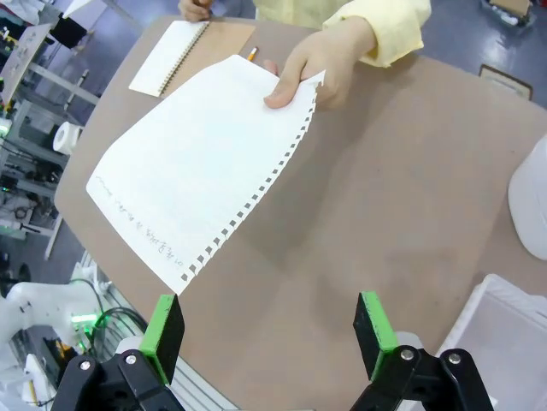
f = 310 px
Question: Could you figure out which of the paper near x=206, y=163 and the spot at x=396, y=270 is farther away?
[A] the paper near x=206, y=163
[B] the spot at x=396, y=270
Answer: B

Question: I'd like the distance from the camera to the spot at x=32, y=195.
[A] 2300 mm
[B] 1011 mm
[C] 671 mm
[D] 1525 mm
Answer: A

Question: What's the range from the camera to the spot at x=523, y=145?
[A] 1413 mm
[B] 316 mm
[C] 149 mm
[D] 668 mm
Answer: B

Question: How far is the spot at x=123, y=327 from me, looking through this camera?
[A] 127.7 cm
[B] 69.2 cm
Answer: B

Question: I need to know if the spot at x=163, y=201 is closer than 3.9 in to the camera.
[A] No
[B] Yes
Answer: A

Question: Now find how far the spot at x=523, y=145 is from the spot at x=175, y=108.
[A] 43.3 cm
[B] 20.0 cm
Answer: A

